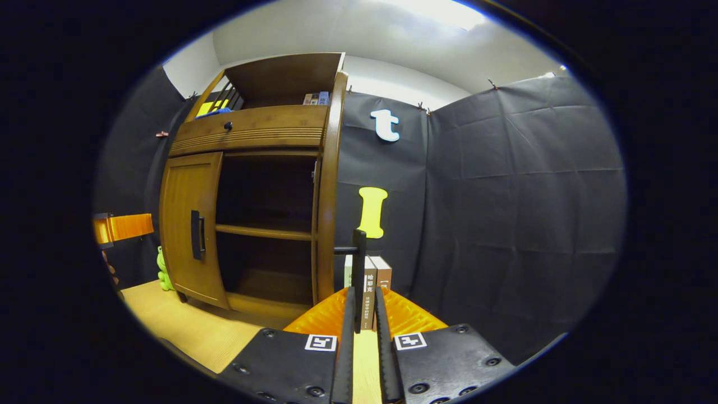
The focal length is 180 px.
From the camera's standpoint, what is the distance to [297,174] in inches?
26.70

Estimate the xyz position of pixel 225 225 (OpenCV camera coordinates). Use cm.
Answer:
(-36.6, 5.9, 38.6)

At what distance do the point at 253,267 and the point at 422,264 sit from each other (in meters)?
0.951

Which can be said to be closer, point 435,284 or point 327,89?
point 327,89

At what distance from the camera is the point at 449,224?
0.900m

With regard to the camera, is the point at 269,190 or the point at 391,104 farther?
the point at 391,104

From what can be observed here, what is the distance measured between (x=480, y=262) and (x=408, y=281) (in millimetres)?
527

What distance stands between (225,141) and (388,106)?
108.5 cm

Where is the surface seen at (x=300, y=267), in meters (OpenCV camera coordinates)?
(-0.249, 0.296, 0.689)

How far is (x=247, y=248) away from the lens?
0.644 metres

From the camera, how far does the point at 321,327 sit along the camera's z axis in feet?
0.251

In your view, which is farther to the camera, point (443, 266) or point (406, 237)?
point (406, 237)

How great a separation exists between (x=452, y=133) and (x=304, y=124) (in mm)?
922

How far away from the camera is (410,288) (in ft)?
3.496

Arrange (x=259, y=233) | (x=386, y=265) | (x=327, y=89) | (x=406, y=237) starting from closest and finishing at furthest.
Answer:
(x=259, y=233)
(x=386, y=265)
(x=327, y=89)
(x=406, y=237)

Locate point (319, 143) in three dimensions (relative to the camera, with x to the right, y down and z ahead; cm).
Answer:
(-9.6, -16.7, 39.5)

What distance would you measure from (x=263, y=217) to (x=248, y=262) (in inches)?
9.79

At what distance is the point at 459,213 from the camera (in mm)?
851

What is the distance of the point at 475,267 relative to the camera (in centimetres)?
69.6

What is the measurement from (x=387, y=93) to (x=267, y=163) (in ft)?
3.944

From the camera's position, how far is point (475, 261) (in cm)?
71.0

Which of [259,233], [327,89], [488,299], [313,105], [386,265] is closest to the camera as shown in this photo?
[259,233]

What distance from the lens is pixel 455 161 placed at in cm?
89.9
